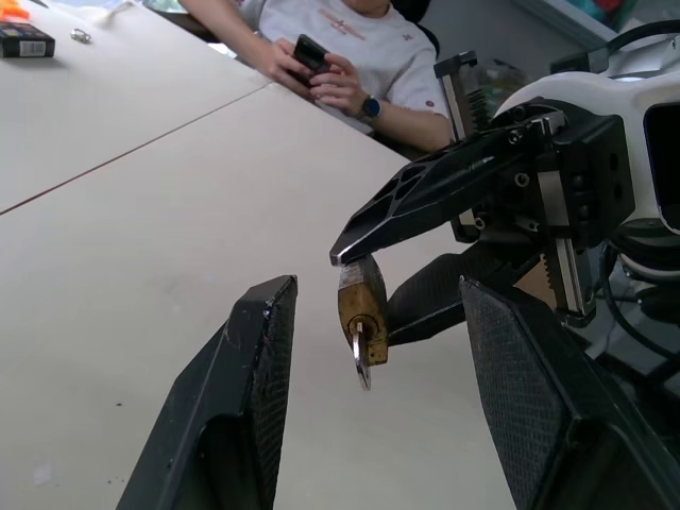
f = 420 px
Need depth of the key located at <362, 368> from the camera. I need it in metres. 0.112 metres
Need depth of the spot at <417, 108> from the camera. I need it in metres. 0.925 metres
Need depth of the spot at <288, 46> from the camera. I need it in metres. 0.725 metres
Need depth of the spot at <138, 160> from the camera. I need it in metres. 0.313 metres
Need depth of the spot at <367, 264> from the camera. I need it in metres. 0.116 metres
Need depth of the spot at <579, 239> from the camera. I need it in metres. 0.132 metres
